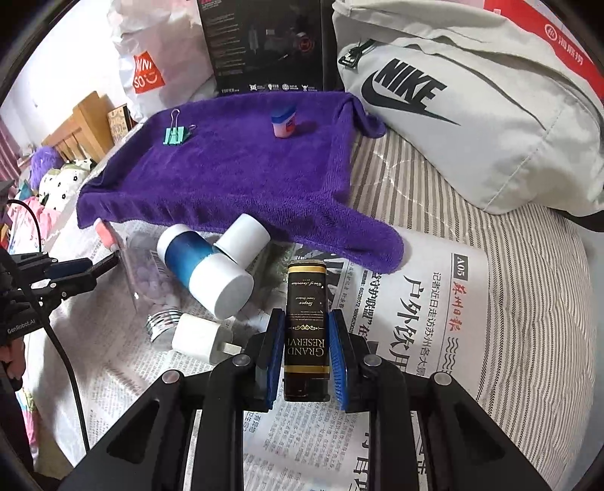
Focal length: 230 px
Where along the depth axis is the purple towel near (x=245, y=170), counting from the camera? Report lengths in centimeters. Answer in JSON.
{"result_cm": 22}
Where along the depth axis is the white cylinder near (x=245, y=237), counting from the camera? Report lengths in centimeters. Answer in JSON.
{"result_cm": 15}
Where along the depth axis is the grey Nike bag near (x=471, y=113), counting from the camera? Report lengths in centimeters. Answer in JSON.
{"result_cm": 13}
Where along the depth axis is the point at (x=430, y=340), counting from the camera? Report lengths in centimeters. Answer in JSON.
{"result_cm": 13}
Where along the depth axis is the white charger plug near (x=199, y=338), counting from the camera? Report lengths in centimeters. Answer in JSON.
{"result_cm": 12}
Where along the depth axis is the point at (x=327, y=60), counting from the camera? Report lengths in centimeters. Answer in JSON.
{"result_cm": 26}
